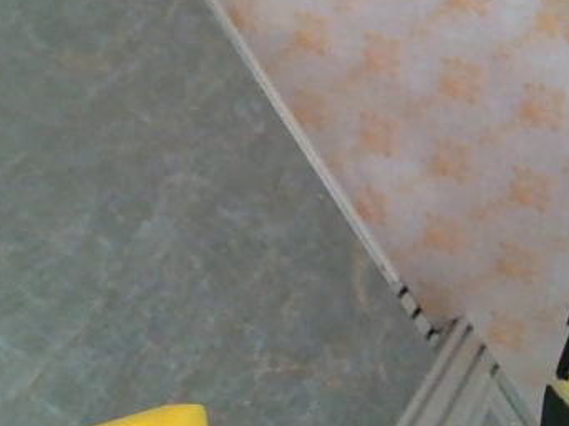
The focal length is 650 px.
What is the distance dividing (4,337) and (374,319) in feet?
1.19

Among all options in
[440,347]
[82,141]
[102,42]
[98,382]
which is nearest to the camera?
[98,382]

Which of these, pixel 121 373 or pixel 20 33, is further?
pixel 20 33

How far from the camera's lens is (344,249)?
69.5 centimetres

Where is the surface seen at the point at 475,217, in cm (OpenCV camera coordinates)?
(22.0, 0.6, 73.4)

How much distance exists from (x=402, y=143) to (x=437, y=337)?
9.14 inches

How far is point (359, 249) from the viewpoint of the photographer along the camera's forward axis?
0.71 m

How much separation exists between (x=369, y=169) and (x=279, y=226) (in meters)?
0.19

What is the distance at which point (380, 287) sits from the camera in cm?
71.0

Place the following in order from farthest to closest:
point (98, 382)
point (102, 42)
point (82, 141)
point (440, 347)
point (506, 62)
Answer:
point (440, 347) > point (506, 62) > point (102, 42) > point (82, 141) > point (98, 382)

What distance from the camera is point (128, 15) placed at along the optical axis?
2.059 feet

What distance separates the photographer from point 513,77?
25.57 inches

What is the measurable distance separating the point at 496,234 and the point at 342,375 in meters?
0.25

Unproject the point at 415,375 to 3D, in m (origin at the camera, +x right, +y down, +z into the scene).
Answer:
(0.139, 0.171, 0.685)

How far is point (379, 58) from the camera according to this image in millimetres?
725

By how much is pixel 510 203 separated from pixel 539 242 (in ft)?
0.18

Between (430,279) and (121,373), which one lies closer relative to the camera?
(121,373)

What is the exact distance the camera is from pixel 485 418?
0.74m

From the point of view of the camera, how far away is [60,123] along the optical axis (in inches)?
20.88

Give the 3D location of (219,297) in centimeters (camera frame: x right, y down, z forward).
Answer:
(-5.2, 7.0, 56.2)

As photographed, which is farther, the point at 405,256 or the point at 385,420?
the point at 405,256

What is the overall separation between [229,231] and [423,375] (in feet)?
0.89

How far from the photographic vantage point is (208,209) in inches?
23.40
